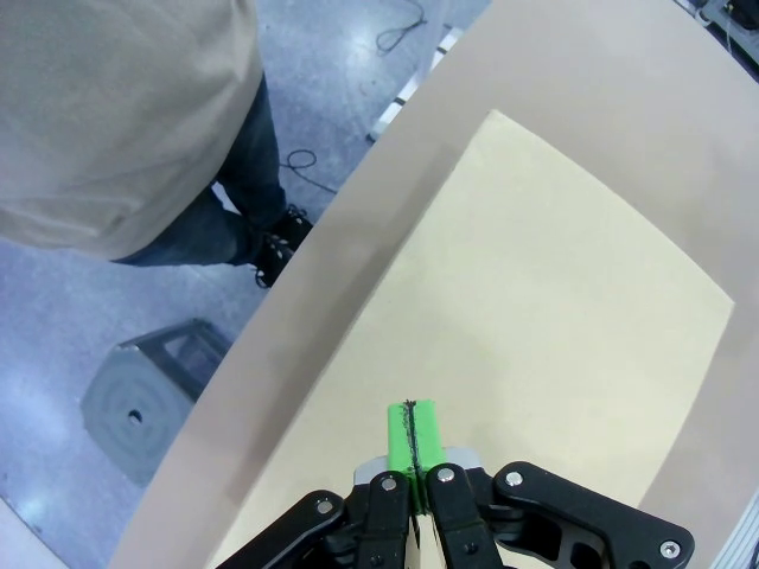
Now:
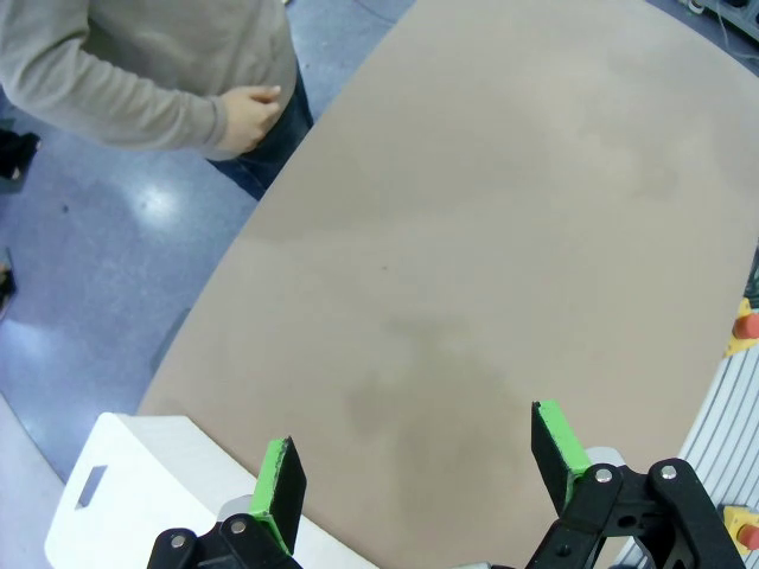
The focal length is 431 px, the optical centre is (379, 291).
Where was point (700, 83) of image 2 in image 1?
out of view
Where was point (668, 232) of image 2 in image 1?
[734, 393]
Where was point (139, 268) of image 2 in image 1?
[62, 257]
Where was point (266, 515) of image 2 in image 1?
on the gripper
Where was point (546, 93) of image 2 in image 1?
[649, 201]
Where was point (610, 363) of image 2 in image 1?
hidden
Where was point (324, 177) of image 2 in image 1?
[338, 313]
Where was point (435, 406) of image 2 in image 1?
out of view
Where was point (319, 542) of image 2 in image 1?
out of view
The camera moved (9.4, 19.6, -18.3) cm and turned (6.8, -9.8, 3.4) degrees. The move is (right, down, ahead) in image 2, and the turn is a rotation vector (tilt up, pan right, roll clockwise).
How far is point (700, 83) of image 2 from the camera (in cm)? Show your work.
In image 1: out of view, so can't triangulate
Depth ≈ 47.1 cm
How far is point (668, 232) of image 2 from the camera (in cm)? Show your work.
In image 1: (734, 393)
Lens distortion: too large to triangulate
Depth ≈ 44.6 cm
